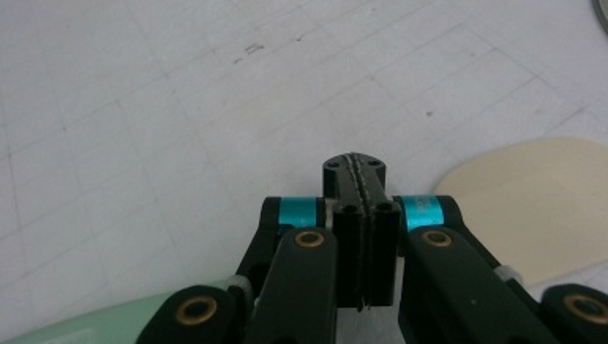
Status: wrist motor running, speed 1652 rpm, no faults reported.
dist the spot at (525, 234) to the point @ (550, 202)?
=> Close to 2.4 cm.
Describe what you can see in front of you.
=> My black gripper, with bright blue parts on each side, is over a whitish surface marked with faint lines and a few dark specks. A flat beige object with a rounded edge lies to the right, and part of a pale green object shows at the lower left.
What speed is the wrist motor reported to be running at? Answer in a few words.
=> 1652 rpm
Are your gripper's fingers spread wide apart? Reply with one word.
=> No
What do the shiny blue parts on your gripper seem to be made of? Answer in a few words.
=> Coloured metal, by the look
